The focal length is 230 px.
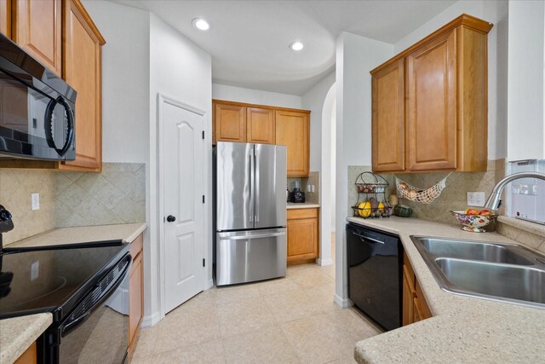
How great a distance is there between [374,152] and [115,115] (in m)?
2.45

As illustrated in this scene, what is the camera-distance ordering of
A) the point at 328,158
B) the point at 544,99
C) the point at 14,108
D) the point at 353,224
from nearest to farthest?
the point at 14,108 → the point at 544,99 → the point at 353,224 → the point at 328,158

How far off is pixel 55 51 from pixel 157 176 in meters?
1.04

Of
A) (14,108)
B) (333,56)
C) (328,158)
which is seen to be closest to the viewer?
(14,108)

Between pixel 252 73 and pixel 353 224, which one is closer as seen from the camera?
pixel 353 224

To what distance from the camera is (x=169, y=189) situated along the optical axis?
2162mm

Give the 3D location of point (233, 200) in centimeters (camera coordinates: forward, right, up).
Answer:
(274, -47, -23)

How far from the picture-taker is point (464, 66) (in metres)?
1.62

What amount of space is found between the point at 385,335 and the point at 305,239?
2907 millimetres

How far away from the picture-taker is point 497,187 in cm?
104

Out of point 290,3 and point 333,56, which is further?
point 333,56

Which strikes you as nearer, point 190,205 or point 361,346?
point 361,346

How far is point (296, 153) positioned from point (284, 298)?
2.18m

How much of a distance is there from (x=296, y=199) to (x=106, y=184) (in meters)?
2.59

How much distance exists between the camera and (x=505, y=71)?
1.58 m

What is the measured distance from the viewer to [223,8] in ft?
6.52

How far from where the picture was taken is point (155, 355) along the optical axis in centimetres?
165

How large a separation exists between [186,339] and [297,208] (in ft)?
6.63

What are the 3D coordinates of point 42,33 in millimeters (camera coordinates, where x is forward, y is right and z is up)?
(1191, -1212, 780)

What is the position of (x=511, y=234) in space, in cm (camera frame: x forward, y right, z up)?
(144, 152, -34)

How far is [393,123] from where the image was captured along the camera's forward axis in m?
2.13

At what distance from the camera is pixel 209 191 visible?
8.69ft

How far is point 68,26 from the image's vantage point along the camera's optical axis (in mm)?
1402
